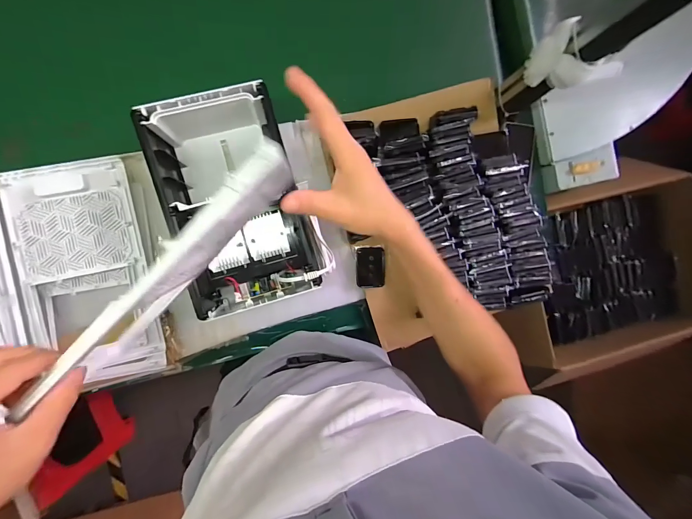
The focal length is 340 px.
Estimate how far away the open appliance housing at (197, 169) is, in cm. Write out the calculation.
Edge pixels: (204, 91), (269, 287)
Actual span ≈ 37.1 cm
Span in the image = √((269 - 204)² + (287 - 91)²) = 206 px
Distance = focal length × actual span / span in the image = 340 × 37.1 / 206 = 61.2 cm
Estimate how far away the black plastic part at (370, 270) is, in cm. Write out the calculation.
Edge pixels: (370, 246), (370, 288)
Actual span ≈ 8.7 cm
Span in the image = 288 - 246 = 42 px
Distance = focal length × actual span / span in the image = 340 × 8.7 / 42 = 70.4 cm
